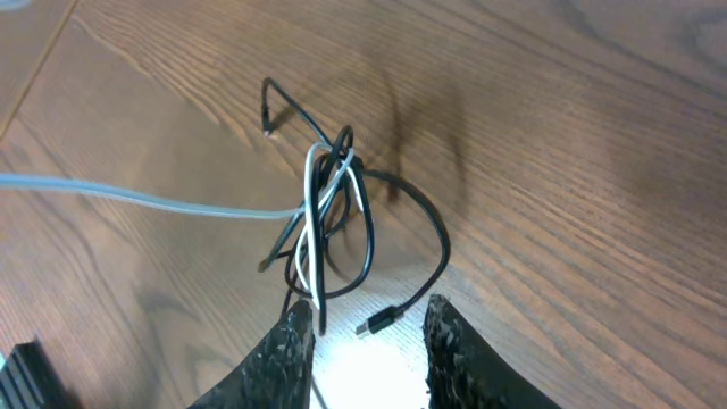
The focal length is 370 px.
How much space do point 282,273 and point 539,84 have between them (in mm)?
279

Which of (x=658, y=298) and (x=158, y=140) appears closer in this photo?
(x=658, y=298)

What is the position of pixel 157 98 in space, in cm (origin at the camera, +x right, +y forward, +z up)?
(-26.9, 48.6, 13.9)

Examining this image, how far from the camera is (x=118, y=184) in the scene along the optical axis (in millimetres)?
484

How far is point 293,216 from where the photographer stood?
0.358 meters

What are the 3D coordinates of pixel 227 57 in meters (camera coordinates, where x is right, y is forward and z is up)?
(-0.161, 0.446, 0.177)

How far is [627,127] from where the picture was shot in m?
0.262

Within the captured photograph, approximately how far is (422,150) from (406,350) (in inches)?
6.58

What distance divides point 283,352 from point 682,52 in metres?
0.334

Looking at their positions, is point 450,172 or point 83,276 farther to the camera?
point 83,276

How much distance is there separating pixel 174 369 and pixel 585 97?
46.3cm

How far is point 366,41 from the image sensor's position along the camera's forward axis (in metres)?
0.368

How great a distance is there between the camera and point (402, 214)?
31.8 cm

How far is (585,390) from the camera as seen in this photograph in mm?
243

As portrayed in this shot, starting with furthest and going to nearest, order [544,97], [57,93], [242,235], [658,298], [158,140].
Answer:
[57,93]
[158,140]
[242,235]
[544,97]
[658,298]

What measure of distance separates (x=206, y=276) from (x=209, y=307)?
33 millimetres

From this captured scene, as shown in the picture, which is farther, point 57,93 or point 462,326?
point 57,93

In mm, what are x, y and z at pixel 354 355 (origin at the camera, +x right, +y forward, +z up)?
(-4, 311, -129)

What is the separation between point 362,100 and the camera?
0.356m

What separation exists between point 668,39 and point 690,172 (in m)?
0.099

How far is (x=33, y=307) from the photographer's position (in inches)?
20.16

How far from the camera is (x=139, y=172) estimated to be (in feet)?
1.550

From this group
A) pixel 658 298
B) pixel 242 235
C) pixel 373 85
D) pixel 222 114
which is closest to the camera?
pixel 658 298
